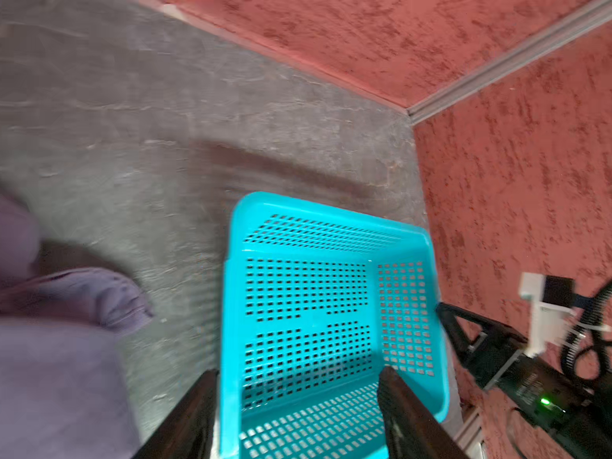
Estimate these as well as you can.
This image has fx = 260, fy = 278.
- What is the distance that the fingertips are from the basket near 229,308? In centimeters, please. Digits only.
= 13.3
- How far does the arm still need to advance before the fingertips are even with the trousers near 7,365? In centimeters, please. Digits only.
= 3.4
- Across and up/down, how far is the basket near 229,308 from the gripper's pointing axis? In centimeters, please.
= 5.7 left, 6.1 down
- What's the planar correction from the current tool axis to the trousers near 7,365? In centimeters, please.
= 15.8 left, 3.6 down
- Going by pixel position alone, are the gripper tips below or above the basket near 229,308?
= below
